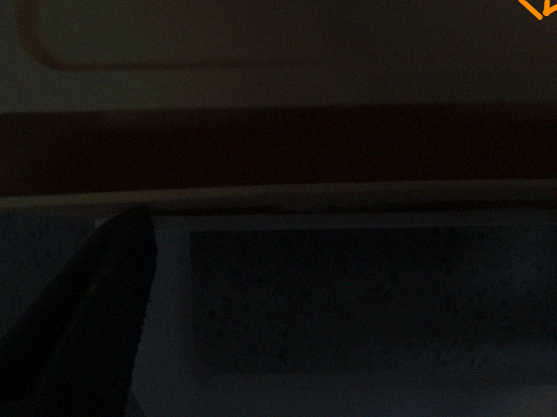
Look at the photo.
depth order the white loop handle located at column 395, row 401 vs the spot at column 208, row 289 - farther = spot at column 208, row 289
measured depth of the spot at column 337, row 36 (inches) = 4.4
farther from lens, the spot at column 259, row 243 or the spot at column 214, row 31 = spot at column 259, row 243
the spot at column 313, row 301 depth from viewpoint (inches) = 7.1
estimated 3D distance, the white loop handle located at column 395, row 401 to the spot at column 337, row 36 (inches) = 3.7
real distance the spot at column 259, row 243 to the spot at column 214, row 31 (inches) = 3.4
